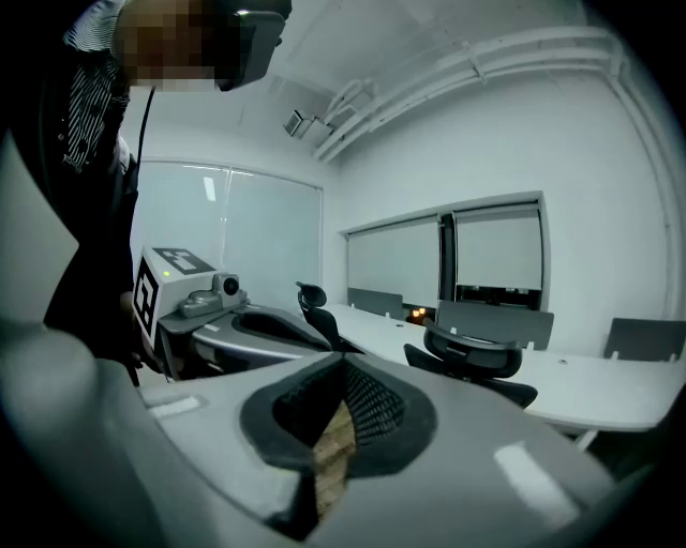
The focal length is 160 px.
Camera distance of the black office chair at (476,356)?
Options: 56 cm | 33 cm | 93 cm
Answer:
33 cm
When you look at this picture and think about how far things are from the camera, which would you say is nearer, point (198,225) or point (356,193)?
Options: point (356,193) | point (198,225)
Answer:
point (198,225)
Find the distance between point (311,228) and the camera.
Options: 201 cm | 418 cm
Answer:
201 cm
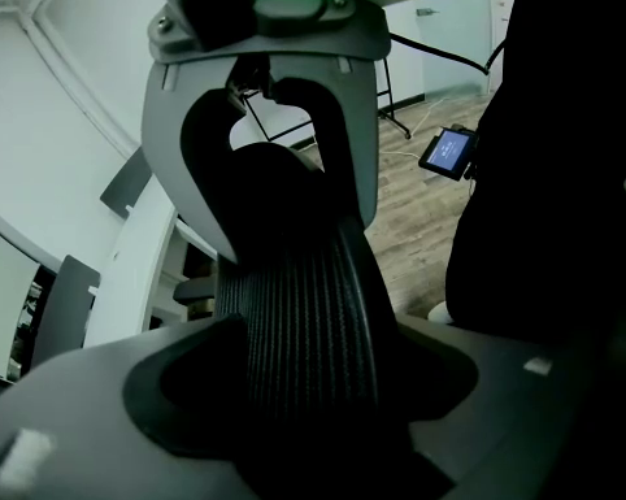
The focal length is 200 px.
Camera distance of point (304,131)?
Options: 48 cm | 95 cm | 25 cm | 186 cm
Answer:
186 cm
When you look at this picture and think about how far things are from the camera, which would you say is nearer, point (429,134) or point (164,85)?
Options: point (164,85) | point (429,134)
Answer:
point (164,85)
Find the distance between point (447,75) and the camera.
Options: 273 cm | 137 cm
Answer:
137 cm
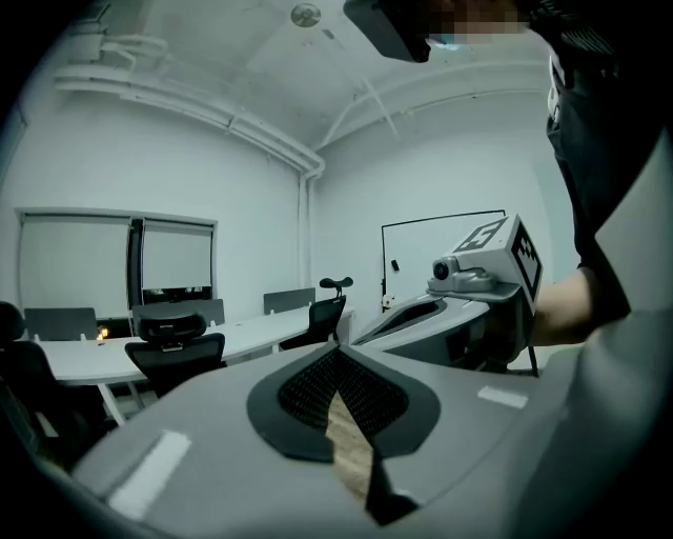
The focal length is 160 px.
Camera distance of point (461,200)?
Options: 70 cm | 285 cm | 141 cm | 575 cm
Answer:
141 cm
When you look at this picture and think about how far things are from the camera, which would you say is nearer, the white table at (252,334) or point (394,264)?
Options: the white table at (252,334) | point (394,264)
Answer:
the white table at (252,334)
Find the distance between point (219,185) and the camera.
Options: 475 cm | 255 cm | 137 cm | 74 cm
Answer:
137 cm
